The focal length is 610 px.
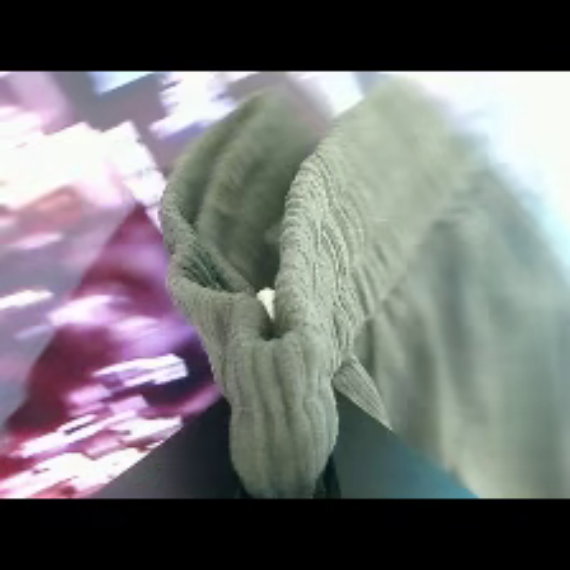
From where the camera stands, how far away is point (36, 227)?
22.0cm

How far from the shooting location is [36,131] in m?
0.23

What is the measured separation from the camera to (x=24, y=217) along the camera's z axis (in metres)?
0.22

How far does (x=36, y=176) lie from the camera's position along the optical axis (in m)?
0.22
